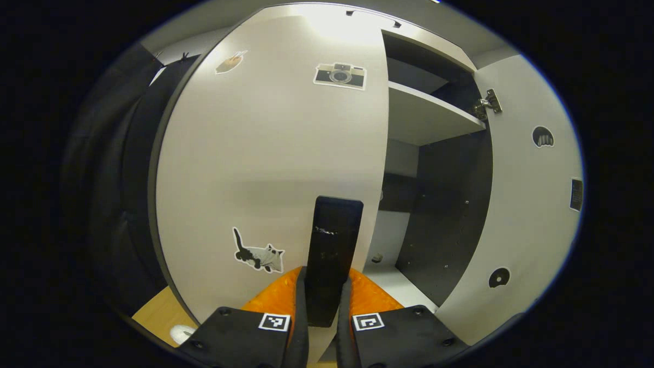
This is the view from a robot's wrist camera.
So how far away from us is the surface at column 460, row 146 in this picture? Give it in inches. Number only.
11.3
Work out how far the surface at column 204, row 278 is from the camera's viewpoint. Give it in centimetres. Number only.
14.1
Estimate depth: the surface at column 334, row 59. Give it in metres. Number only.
0.150
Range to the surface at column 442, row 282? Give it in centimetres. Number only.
25.4
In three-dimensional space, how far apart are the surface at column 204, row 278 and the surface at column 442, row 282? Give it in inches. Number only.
16.8
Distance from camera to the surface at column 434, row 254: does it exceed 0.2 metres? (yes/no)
Yes
